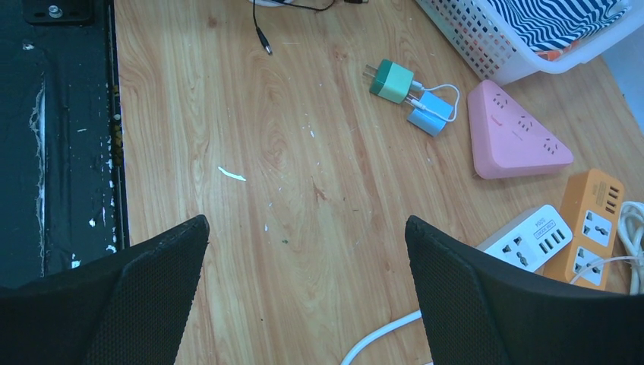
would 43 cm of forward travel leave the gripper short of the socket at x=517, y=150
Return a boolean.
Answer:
False
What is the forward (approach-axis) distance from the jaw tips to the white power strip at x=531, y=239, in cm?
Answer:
10.7
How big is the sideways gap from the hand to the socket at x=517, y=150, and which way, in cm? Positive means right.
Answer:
+24.1
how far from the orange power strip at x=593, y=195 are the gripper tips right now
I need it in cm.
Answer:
42.4
